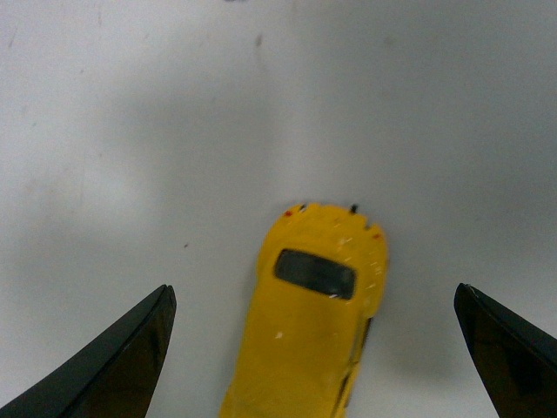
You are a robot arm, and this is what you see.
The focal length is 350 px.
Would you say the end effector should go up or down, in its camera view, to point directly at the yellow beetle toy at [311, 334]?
Down
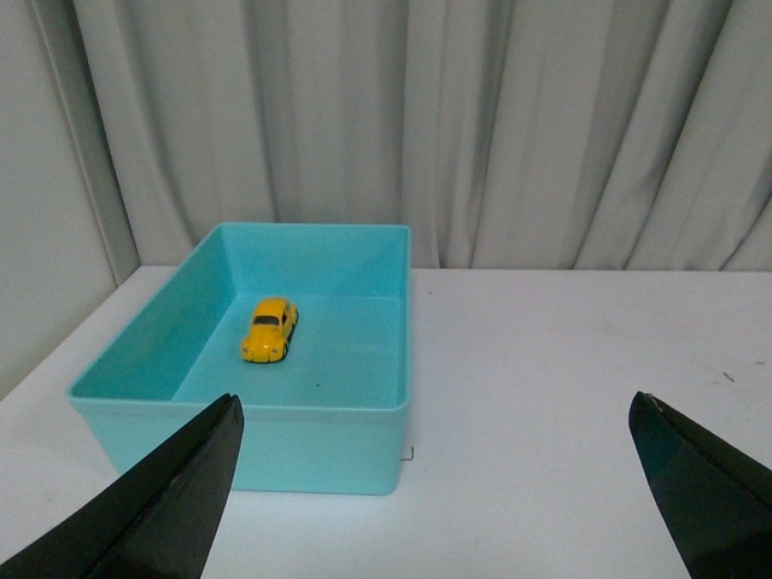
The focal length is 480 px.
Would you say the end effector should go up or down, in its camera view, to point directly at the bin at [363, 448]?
Down
